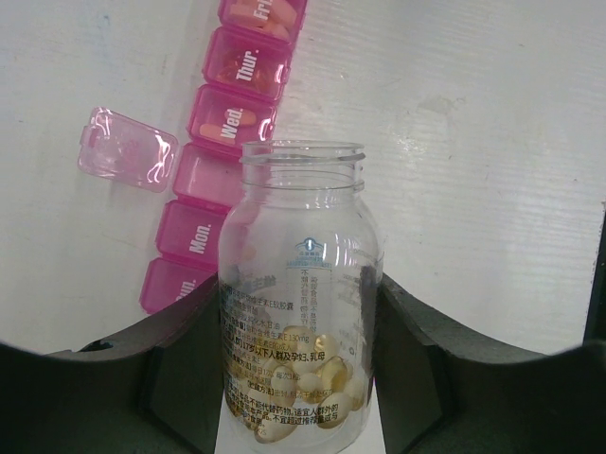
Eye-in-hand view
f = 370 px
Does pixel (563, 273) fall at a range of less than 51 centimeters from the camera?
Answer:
yes
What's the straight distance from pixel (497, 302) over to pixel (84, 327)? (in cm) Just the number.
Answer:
23.0
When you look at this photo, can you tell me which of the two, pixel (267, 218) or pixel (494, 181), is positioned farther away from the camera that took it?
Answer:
pixel (494, 181)
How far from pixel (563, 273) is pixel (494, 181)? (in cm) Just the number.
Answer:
7.1
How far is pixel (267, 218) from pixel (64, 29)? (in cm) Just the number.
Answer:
17.2
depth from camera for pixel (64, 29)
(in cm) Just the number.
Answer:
18.6
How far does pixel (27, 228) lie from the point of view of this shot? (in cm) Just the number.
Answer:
18.7
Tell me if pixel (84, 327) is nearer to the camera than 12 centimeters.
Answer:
no
